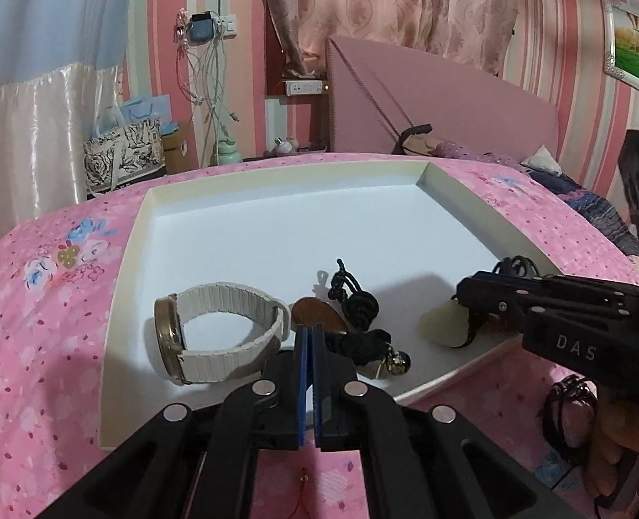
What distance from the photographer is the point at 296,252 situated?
22.5 centimetres

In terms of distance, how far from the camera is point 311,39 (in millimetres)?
859

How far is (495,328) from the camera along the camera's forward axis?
0.553 ft

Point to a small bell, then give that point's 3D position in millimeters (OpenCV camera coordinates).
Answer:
(399, 360), at (43, 53, 138)

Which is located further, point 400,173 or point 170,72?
point 170,72

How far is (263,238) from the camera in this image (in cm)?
23.5

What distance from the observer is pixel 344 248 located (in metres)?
0.232

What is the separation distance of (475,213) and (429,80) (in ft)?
3.686

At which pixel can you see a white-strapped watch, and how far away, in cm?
[217,334], 16.0 cm

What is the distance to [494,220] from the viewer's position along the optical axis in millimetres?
247

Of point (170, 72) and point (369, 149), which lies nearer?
point (170, 72)

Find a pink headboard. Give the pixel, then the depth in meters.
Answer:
(445,105), 1.099 meters

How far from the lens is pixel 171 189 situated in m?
0.246

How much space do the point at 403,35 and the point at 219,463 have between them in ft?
4.718

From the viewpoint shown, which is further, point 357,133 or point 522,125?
point 522,125

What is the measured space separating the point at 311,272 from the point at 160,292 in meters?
0.114

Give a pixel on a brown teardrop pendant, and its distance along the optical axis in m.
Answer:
(317, 315), 0.164 m

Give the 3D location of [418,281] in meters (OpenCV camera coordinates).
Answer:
(0.076, 0.017, 0.208)

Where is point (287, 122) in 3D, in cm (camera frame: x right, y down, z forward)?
(-12.6, -56.6, 105.9)

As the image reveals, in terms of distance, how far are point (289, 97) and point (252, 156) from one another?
291 millimetres

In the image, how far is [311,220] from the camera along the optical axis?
0.261 m

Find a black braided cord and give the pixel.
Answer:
(361, 308)

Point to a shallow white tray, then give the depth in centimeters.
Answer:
(135, 255), 17.8 centimeters
